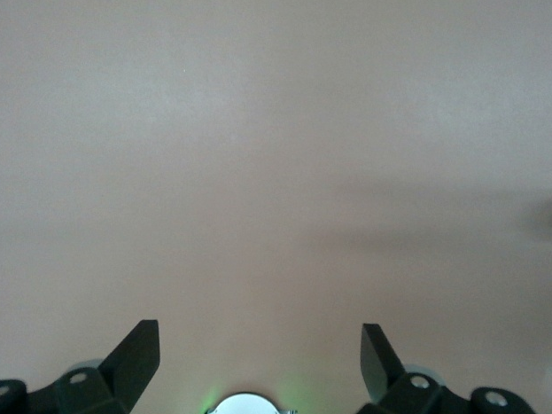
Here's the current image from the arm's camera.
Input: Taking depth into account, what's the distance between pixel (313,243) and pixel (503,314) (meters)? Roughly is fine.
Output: Approximately 0.42 meters.
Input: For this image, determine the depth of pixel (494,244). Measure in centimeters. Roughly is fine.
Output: 65 centimeters.
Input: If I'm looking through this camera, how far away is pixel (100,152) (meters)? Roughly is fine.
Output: 0.63 meters.
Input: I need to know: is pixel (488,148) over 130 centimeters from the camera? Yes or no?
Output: no
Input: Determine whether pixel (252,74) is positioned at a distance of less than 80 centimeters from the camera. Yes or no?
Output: yes
